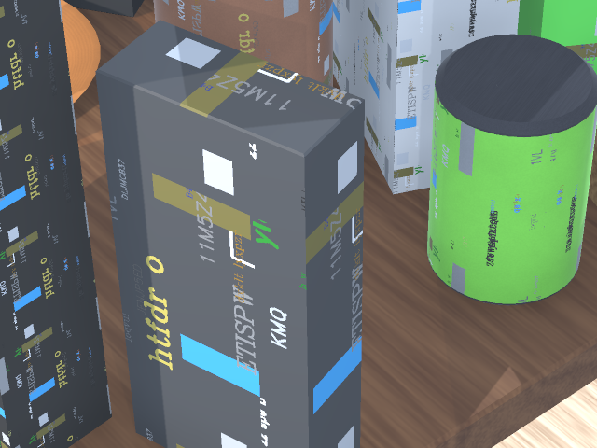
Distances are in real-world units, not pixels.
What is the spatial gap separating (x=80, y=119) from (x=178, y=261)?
0.281 metres

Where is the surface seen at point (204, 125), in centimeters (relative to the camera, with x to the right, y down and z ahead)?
(-3.3, -3.5, 62.7)

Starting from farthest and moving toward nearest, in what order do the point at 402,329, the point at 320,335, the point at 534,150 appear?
the point at 402,329, the point at 534,150, the point at 320,335

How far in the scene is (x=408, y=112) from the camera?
2.829 feet

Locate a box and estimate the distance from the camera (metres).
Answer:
(235,244), 0.657 metres

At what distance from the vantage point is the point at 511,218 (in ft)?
2.601

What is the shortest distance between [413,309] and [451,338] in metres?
0.026

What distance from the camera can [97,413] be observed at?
0.773 metres

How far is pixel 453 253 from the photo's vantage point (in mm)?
822

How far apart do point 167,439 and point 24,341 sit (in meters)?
0.087

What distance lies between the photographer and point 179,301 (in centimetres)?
69.9

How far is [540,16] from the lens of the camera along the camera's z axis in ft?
2.797

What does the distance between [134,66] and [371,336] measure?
0.226m

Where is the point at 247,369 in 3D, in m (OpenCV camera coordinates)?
(-0.020, 0.058, 0.699)

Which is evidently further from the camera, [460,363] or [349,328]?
[460,363]

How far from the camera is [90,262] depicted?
72.0 centimetres

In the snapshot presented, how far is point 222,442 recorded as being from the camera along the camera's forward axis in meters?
0.740

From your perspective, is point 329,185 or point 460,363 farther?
point 460,363
